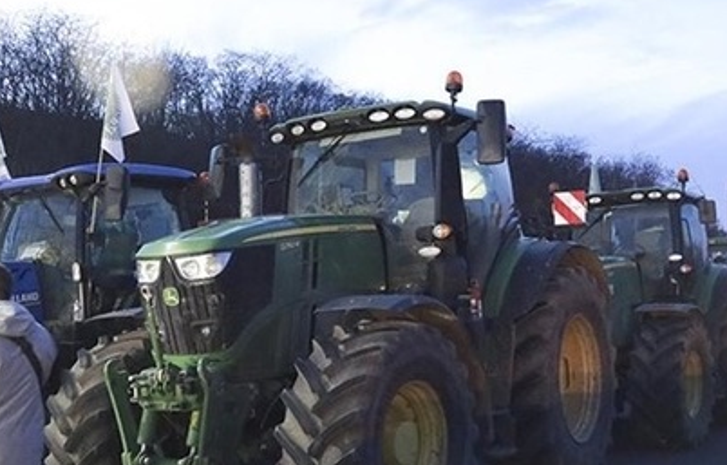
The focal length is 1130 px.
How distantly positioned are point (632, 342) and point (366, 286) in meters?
4.78

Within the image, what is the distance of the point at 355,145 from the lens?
325 inches

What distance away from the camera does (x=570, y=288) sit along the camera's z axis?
8.84 metres

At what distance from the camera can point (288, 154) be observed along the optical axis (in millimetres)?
8525

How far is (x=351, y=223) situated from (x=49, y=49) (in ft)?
113

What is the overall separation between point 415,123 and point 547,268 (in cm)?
160

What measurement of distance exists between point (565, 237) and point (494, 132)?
131 inches

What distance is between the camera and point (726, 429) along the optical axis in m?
12.6

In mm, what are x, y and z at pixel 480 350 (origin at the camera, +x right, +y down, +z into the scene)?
(828, 833, 7951)

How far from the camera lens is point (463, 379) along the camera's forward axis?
275 inches

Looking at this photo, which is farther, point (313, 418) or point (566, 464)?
point (566, 464)

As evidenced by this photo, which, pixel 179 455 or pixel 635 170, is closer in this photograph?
pixel 179 455

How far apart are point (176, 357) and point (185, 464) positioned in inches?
27.9

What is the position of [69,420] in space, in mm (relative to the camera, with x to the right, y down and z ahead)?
(-1797, 1151, 6899)

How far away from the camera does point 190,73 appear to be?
46.3 metres

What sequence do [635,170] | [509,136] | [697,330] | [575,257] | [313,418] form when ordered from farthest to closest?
[635,170] → [697,330] → [575,257] → [509,136] → [313,418]

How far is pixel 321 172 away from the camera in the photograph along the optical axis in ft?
27.2

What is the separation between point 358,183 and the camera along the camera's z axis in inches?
322

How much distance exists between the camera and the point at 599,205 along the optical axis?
13.6m

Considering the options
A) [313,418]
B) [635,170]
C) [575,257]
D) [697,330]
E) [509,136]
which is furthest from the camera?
[635,170]

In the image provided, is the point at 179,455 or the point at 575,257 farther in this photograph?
the point at 575,257

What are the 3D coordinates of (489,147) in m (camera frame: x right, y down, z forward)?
(0.83, -0.56, 7.42)

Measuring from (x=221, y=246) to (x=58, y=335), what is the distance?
3.08 m
